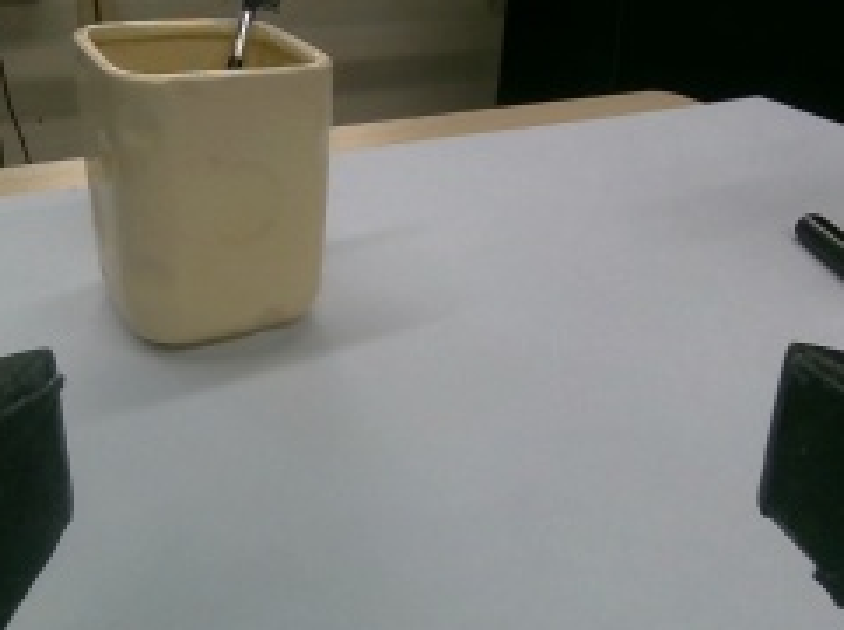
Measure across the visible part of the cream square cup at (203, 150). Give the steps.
Physical span: about 13.2 cm
Opposite edges: (203, 22), (203, 341)
Span in the image = 341 - 22 = 319 px
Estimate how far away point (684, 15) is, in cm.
131.5
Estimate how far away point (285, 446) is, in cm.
26.0
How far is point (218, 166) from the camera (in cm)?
26.2
